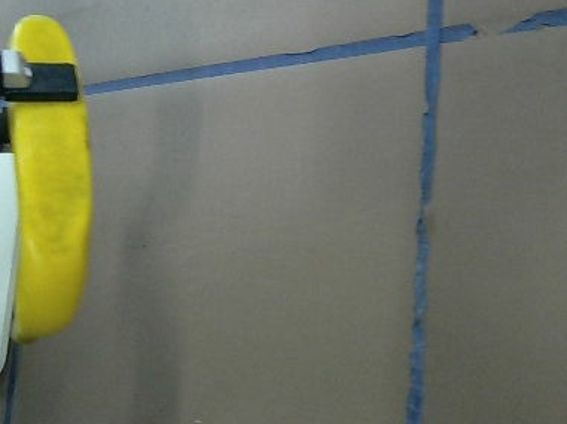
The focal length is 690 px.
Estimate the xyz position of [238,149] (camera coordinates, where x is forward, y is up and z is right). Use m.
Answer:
(0.509, 0.047, -0.033)

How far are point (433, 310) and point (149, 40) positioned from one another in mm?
334

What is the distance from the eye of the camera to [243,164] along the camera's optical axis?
505 millimetres

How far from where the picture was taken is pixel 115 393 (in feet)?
1.828

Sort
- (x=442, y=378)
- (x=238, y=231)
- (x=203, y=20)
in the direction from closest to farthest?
(x=442, y=378), (x=238, y=231), (x=203, y=20)

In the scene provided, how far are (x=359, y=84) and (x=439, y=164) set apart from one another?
0.264 ft

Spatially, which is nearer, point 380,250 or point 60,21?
point 380,250

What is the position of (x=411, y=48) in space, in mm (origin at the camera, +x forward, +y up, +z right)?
(434, 104, 81)

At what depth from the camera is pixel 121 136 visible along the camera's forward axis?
0.589 metres

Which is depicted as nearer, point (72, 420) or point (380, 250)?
point (380, 250)

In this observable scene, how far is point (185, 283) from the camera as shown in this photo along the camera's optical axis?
1.725 feet

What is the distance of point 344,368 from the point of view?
43.9cm

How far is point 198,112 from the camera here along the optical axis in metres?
0.537

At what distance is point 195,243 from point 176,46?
0.166m

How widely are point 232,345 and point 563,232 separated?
236 millimetres

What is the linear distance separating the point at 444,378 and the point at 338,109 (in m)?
0.182

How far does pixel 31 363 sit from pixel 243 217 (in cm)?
27.1

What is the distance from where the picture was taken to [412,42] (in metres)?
0.434

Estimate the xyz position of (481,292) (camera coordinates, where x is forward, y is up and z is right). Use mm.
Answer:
(394, -45, 110)

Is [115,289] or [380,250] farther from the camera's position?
[115,289]

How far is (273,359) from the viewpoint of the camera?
472 millimetres

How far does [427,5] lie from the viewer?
0.431m

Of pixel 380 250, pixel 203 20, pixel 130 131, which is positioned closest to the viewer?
pixel 380 250
